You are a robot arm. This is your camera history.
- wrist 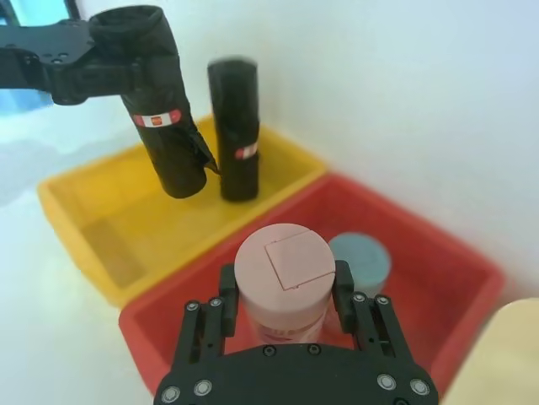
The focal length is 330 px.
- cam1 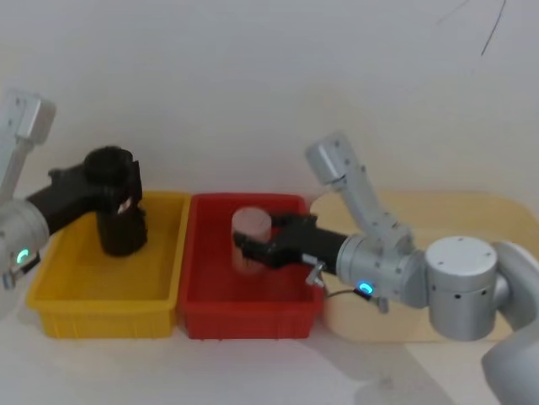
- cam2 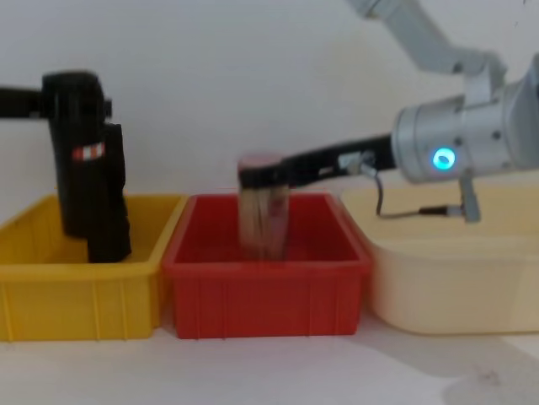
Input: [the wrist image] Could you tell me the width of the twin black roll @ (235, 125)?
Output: 1.7 inches
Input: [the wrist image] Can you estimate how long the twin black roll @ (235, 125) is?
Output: 6.1 inches
